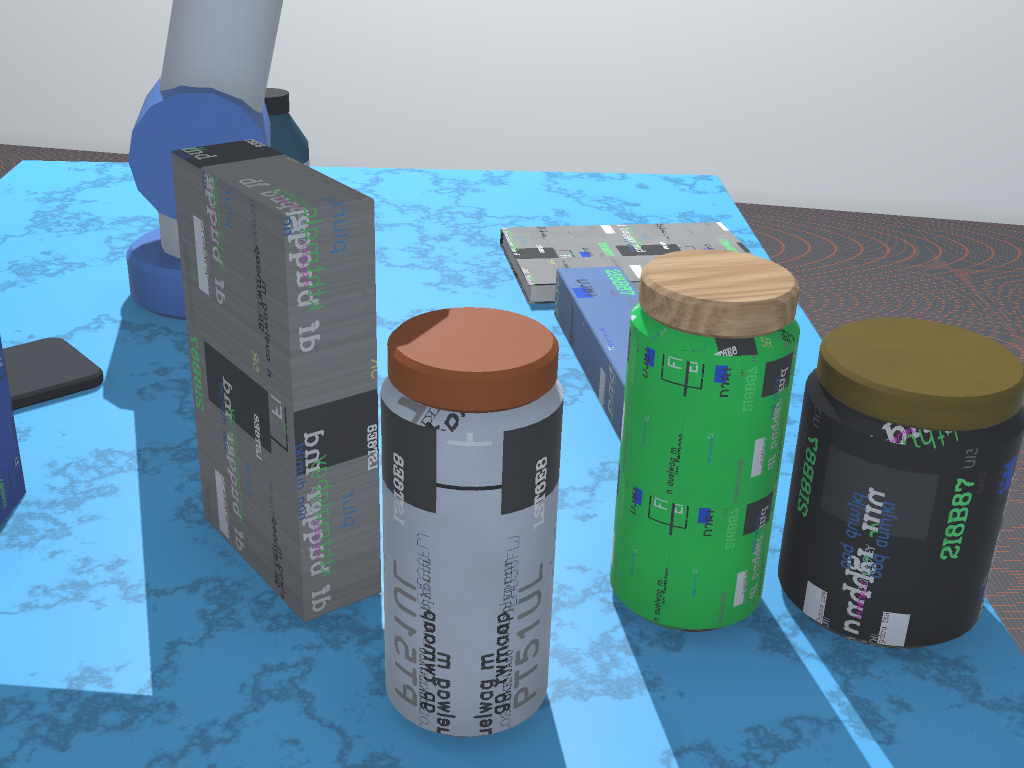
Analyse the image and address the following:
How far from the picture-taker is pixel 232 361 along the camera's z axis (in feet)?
1.698

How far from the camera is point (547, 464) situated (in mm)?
422

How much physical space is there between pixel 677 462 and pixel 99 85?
3.745 metres

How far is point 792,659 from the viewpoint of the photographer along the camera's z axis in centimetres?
51.2

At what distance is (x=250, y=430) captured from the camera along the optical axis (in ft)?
1.706

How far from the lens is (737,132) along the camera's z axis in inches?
140.80

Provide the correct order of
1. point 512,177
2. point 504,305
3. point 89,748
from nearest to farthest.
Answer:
point 89,748
point 504,305
point 512,177

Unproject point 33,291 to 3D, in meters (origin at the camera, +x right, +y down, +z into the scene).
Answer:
(-0.330, -0.064, 0.848)

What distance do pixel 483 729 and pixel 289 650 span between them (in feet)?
0.321

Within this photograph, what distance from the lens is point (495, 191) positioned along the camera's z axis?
1.091 metres

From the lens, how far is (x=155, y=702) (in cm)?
47.6

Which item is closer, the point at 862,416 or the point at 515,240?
the point at 862,416

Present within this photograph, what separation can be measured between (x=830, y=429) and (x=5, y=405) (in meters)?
0.379

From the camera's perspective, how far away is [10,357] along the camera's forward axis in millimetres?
733

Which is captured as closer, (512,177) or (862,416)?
(862,416)

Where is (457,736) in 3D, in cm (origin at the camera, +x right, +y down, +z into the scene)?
(-2.0, 13.2, 45.9)

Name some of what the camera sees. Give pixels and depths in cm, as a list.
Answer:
- box (284,367): 47.6 cm

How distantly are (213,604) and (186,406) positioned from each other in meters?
0.195
